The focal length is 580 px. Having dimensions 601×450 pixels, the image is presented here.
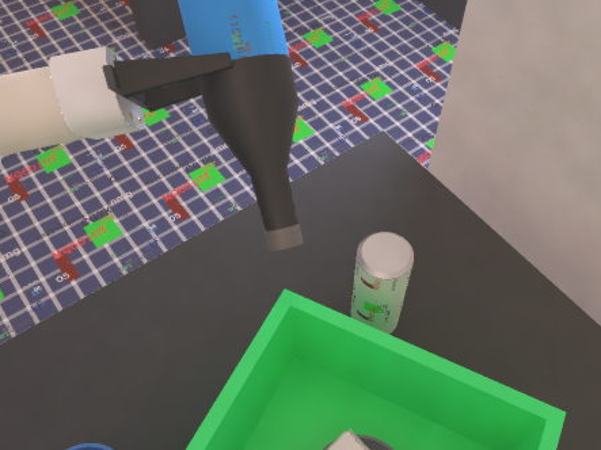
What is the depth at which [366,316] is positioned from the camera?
588 millimetres

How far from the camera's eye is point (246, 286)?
2.200ft

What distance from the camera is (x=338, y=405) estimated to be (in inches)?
22.91

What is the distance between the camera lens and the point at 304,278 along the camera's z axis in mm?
675

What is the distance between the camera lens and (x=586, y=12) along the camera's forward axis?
61.3 centimetres

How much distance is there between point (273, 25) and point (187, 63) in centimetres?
7.5

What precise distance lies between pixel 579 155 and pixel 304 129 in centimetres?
103.8

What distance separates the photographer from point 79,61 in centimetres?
43.6

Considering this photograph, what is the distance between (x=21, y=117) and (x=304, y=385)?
352 millimetres

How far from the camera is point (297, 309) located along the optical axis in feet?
1.703

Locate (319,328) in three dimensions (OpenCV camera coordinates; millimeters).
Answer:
(18, 95, 528)

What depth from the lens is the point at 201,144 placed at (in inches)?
64.89

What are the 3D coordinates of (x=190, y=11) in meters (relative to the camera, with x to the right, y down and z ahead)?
(-0.082, -0.160, 0.458)

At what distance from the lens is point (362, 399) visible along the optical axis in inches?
23.04

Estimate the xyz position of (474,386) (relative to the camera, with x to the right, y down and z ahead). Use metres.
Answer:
(0.144, 0.135, 0.470)
